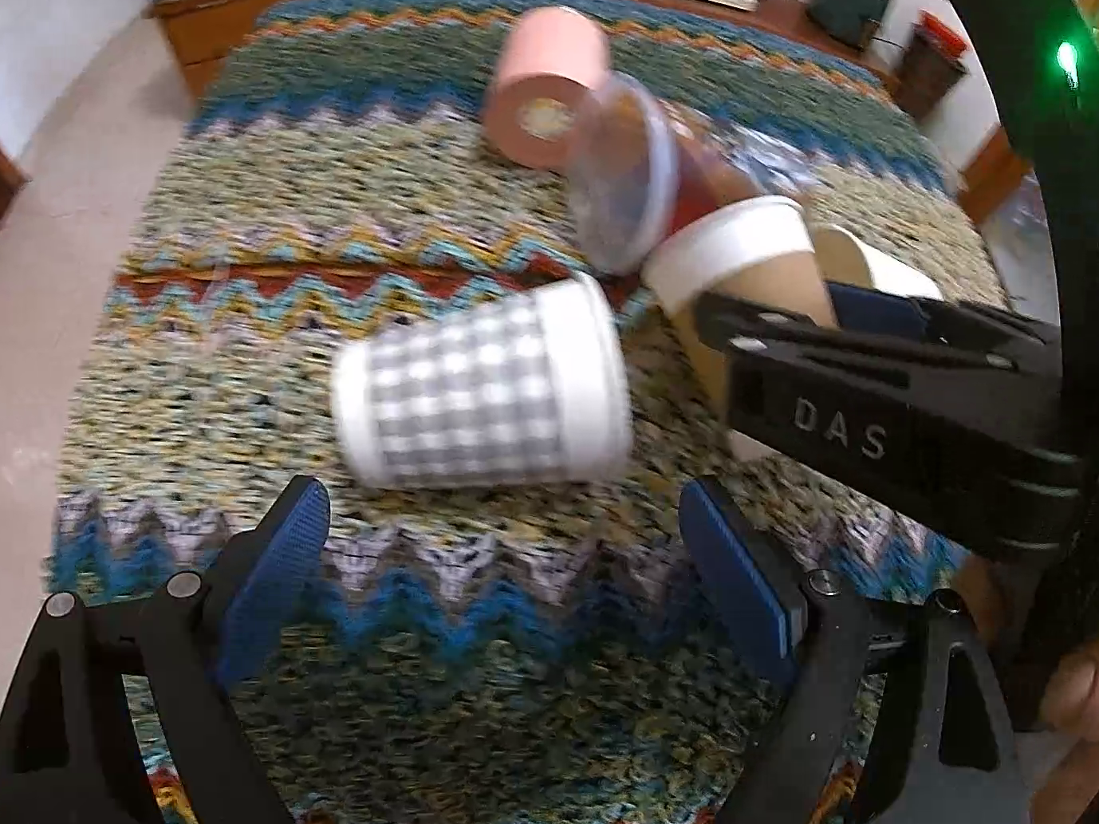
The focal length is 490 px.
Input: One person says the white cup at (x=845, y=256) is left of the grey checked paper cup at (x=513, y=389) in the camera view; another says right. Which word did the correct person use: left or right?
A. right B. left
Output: A. right
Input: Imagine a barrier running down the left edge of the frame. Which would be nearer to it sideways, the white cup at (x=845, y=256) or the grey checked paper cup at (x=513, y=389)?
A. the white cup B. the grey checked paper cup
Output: B. the grey checked paper cup
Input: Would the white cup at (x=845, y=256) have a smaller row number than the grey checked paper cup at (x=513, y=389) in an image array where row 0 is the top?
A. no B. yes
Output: B. yes
